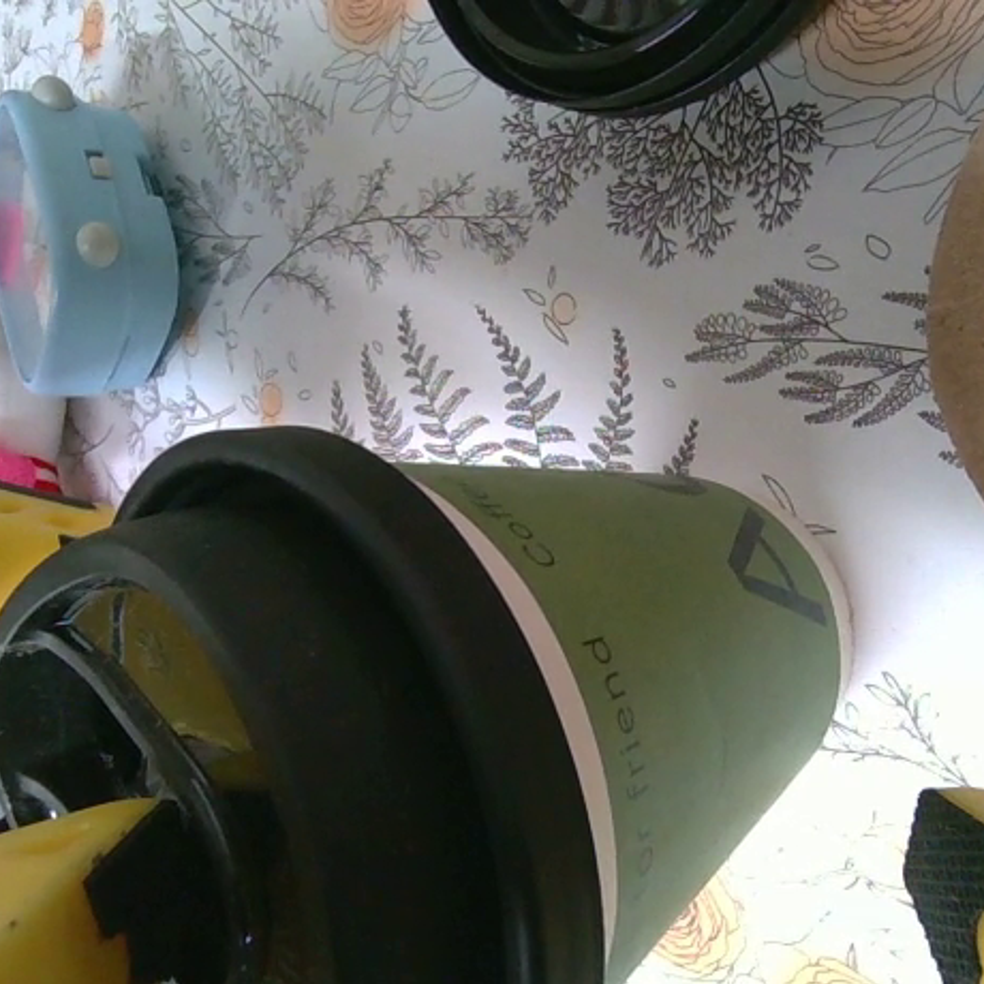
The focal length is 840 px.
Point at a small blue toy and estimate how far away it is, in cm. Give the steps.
Position in the image: (78, 219)
Endpoints: (57, 80), (102, 391)
Span in pixels = √((102 − 57)² + (391 − 80)²) = 314 px
Real span ≈ 10.4 cm
Distance = focal length × real span / span in pixels = 840 × 10.4 / 314 = 27.8 cm
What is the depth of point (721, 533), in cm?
12.4
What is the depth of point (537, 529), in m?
0.094
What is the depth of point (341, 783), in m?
0.067
